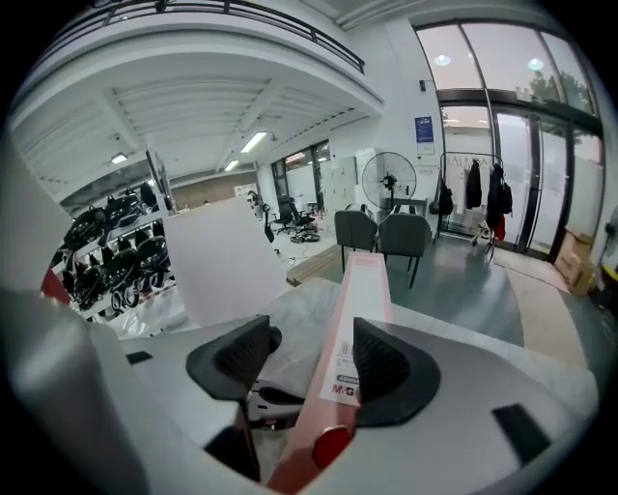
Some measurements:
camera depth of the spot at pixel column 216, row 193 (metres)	4.5
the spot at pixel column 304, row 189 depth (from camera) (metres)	4.7
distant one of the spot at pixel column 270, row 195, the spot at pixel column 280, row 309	spot at pixel column 270, row 195
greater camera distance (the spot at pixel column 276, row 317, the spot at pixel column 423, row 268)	spot at pixel column 423, row 268
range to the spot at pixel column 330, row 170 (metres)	3.0
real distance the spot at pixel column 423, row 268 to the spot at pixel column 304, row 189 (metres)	4.1
